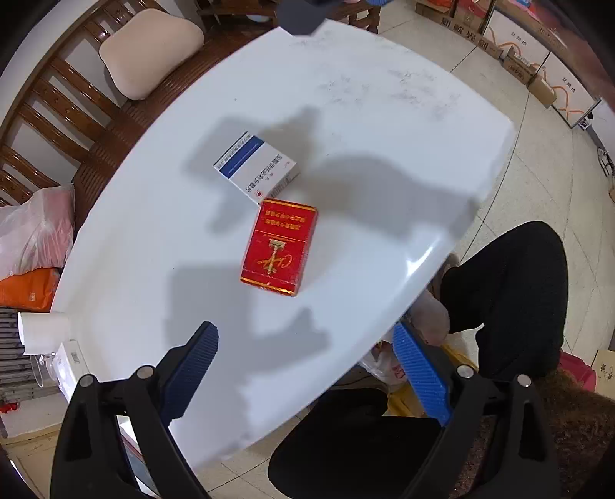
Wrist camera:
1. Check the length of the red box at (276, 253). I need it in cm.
8.5cm.
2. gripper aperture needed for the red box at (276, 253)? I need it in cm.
5.7cm.
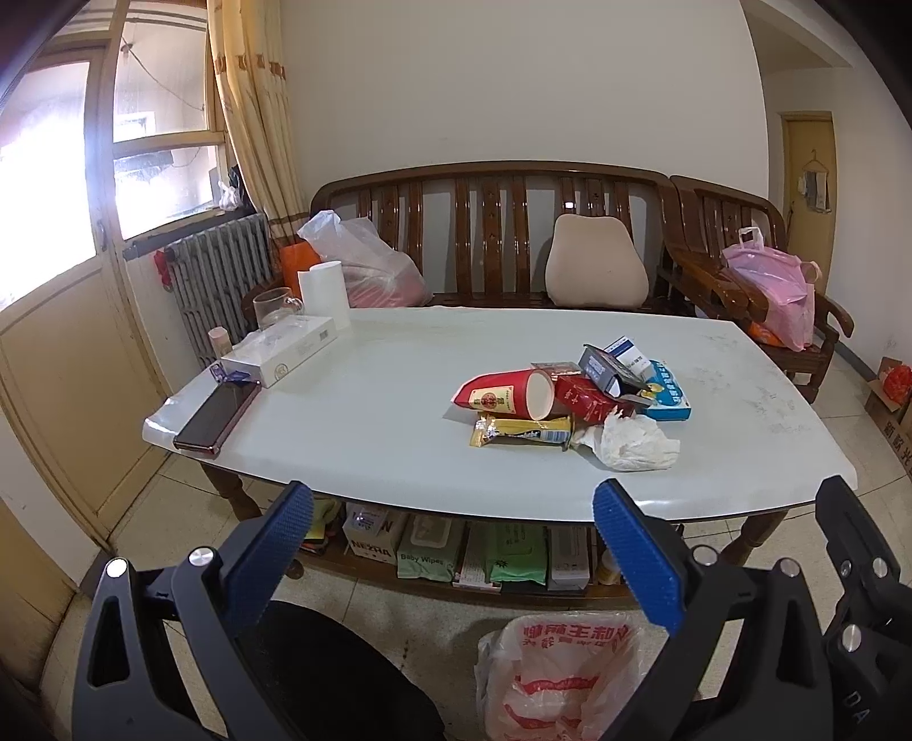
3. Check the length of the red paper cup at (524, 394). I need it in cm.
9.5cm.
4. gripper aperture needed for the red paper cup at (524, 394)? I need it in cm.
4.3cm.
